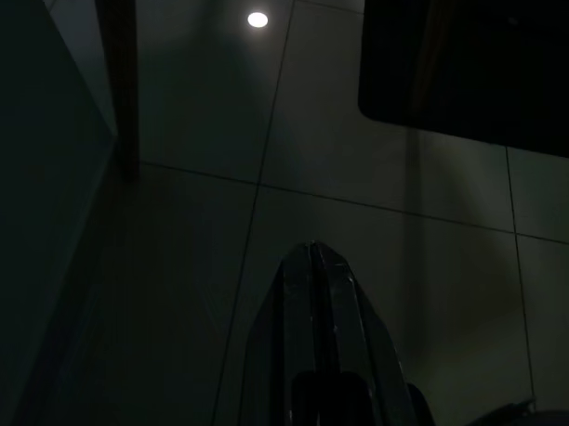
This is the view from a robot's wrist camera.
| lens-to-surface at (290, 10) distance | 1037 millimetres. |
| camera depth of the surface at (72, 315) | 660 millimetres. |
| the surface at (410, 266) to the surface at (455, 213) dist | 180 millimetres. |
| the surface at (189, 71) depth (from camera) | 911 millimetres. |
